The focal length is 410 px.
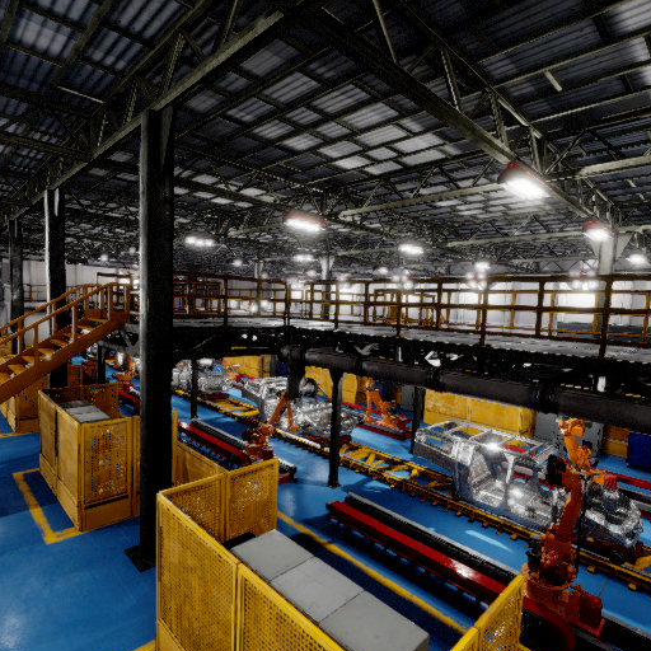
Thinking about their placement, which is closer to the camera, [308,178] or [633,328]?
[308,178]

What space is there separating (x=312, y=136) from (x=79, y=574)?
1068cm

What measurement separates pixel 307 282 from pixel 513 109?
20.4 feet

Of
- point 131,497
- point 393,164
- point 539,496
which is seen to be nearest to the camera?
point 131,497

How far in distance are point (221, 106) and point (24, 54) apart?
140 inches

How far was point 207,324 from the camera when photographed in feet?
36.5

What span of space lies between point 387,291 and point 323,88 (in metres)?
7.34

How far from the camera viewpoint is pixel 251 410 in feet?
58.8

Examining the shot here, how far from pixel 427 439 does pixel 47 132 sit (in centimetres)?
1528

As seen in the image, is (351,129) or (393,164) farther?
(393,164)

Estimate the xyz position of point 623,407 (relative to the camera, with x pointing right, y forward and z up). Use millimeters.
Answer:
(4310, 5714, -1188)

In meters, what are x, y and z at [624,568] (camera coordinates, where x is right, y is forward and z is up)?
(5.57, 7.23, -4.53)

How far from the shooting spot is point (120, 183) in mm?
16089

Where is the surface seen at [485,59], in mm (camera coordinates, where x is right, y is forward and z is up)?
(2708, 6996, 4486)

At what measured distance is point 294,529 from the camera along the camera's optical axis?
28.4ft

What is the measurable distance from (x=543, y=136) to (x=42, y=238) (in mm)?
35673

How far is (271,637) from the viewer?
3609 mm

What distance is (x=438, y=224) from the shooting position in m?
20.3

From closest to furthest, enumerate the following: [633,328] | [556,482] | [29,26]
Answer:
[556,482] → [29,26] → [633,328]

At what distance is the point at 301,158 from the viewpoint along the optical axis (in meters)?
12.3

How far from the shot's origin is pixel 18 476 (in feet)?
35.6

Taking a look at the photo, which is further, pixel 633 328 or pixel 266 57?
pixel 633 328

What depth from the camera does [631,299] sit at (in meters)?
26.7
